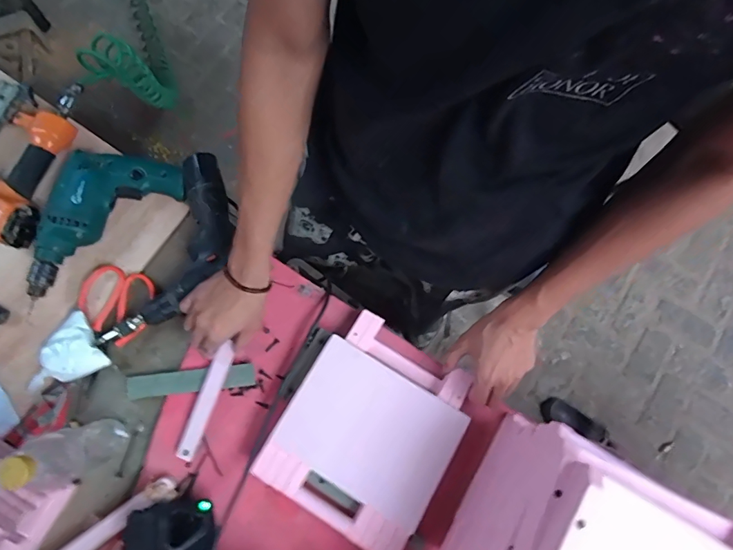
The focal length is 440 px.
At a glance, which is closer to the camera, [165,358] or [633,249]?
[633,249]

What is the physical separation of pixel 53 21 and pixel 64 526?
1.557 m

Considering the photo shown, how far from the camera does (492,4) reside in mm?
222

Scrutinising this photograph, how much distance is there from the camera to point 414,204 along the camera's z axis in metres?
0.419

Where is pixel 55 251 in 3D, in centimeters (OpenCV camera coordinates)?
(-41.1, -3.1, 55.6)

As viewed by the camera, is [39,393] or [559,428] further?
[39,393]

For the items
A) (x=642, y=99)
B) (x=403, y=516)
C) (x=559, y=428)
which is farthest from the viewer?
(x=403, y=516)

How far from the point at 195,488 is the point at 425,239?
42.3cm

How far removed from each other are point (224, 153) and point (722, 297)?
157.8 cm

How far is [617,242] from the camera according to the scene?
435 mm

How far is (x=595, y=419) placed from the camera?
4.257 feet

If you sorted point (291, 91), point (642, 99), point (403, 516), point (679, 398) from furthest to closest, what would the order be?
point (679, 398) → point (403, 516) → point (291, 91) → point (642, 99)

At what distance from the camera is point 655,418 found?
1.330m

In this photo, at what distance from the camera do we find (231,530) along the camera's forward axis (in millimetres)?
537

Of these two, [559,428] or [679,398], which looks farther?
[679,398]

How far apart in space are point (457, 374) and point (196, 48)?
142.3 centimetres

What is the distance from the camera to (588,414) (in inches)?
51.53

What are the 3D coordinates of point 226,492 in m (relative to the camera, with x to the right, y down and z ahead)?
(-0.178, 0.276, 0.551)

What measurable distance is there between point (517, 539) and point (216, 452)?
36.6 cm

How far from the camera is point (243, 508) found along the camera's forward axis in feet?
1.801

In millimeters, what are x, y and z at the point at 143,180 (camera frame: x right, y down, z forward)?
(-312, -132, 597)

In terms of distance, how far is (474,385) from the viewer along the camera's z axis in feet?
1.969

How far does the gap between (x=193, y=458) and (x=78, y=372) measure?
0.190 m
